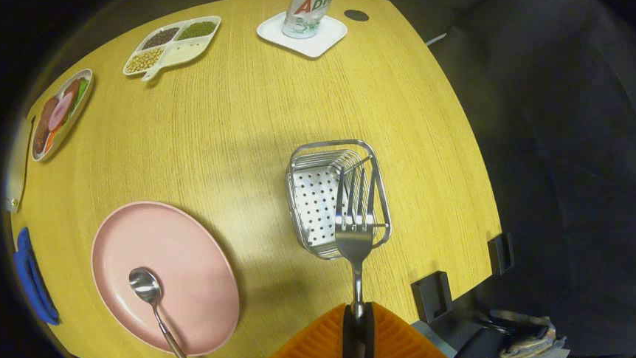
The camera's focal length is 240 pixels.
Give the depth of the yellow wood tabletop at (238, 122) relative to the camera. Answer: 29.7 cm
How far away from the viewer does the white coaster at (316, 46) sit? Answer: 35.0 cm
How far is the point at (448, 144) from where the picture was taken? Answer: 35.8 cm
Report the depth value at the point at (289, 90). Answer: 32.5 cm
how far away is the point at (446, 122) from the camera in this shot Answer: 37.1 cm
